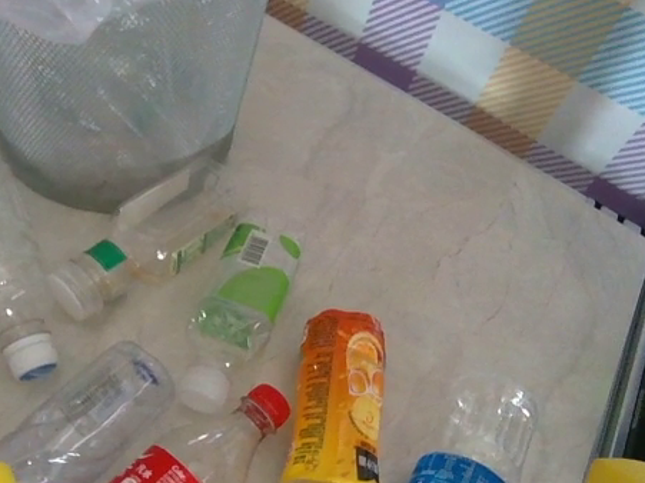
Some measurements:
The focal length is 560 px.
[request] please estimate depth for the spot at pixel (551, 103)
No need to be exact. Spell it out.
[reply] Six hundred ninety-two millimetres
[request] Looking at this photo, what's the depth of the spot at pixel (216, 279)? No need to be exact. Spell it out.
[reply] Three hundred ninety-four millimetres
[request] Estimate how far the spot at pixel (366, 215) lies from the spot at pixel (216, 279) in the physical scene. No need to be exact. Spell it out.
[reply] One hundred ninety-nine millimetres
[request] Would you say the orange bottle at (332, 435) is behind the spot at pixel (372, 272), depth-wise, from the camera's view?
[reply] No
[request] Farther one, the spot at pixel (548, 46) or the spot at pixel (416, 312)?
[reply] The spot at pixel (548, 46)
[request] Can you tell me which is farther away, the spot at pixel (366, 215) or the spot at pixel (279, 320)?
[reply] The spot at pixel (366, 215)
